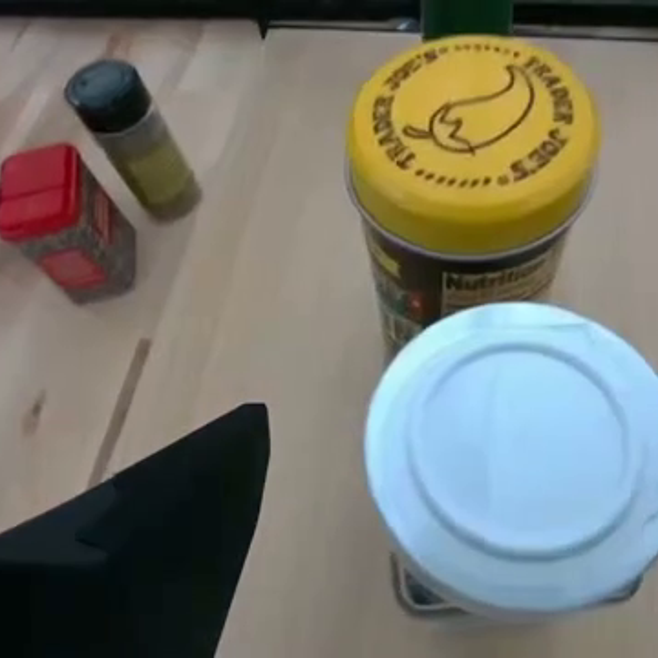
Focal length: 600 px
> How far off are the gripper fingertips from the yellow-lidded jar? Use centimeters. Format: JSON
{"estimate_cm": 4.7}
